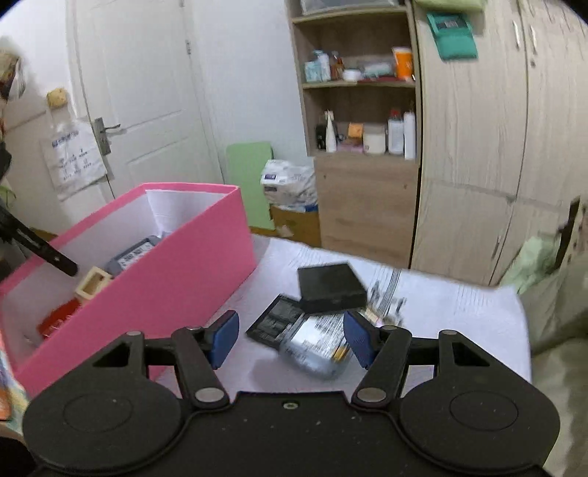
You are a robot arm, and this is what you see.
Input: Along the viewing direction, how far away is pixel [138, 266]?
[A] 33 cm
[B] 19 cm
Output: B
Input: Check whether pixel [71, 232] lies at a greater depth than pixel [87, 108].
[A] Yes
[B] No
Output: B
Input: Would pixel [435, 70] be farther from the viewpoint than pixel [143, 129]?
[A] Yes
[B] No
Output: B
